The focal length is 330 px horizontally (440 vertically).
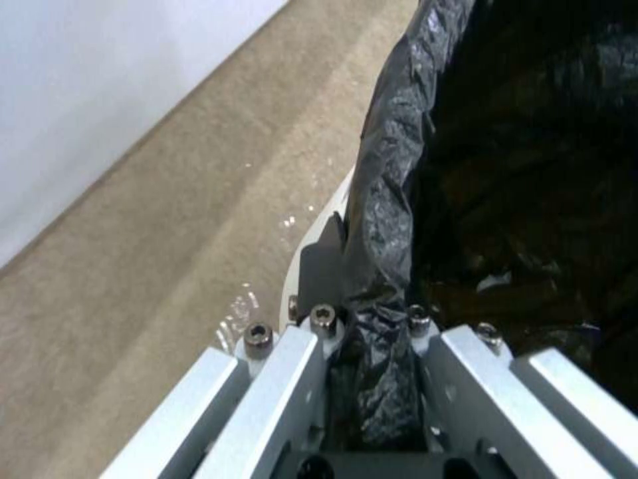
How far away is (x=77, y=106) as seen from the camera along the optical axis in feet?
1.01

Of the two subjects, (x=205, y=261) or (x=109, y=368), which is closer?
(x=109, y=368)

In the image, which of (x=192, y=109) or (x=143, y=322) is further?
(x=192, y=109)

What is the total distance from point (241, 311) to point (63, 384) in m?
0.18

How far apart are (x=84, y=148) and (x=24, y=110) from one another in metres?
0.07

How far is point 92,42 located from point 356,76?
440mm

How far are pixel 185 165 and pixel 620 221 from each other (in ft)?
1.45

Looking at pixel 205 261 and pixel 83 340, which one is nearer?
pixel 83 340

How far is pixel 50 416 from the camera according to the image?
0.31 meters

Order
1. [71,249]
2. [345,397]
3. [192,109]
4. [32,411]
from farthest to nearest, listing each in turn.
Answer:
[192,109], [71,249], [32,411], [345,397]

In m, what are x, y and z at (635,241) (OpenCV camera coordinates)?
(0.189, 0.001, 0.191)

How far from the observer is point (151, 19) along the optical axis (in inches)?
13.18

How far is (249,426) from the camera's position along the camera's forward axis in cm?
6.1

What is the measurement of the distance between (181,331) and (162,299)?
37 mm

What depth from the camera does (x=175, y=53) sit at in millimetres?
392

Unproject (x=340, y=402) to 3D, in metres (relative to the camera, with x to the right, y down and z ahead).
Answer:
(0.006, 0.032, 0.084)

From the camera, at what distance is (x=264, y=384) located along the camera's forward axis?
69mm

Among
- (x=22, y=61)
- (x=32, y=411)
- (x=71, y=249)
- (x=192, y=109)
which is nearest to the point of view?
(x=22, y=61)

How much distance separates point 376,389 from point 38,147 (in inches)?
13.96

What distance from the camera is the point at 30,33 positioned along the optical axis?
0.24 m

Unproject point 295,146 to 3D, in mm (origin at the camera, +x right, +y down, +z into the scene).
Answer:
(-35, -109, 511)

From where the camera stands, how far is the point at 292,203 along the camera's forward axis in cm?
47.4

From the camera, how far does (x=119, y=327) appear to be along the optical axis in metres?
0.35
